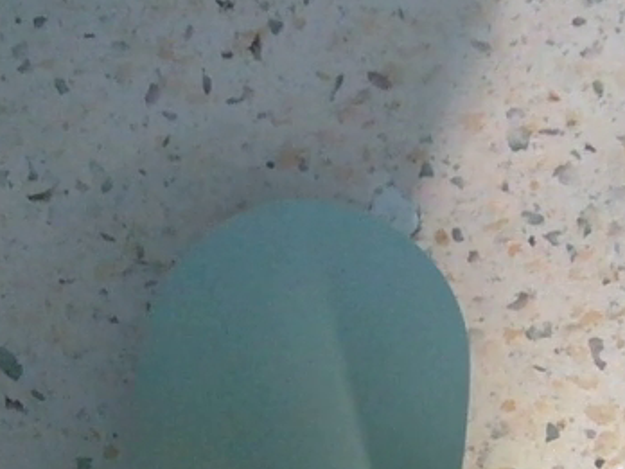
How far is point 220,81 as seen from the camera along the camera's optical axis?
0.343 ft

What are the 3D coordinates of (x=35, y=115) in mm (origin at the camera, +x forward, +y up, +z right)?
(105, 18, -42)

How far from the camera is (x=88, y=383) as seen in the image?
106 millimetres

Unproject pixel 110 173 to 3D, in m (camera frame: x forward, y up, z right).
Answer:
(0.105, 0.009, -0.031)

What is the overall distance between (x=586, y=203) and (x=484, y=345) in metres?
0.026

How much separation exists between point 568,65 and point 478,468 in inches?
2.42

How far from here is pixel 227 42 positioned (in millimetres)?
104

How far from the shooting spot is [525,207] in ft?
0.345

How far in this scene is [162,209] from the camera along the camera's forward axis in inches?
4.15

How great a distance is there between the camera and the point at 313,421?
0.079 m

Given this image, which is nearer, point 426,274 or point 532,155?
point 426,274

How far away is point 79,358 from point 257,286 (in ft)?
0.134

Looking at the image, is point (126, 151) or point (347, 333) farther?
point (126, 151)

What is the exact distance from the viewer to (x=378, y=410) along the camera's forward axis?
80mm

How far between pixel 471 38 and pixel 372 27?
0.014 m

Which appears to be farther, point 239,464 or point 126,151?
point 126,151

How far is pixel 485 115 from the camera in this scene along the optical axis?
0.105 metres

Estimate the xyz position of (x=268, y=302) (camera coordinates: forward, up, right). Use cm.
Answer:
(8.1, -0.8, -0.5)

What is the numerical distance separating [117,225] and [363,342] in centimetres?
4.5

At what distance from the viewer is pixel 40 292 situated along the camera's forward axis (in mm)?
106
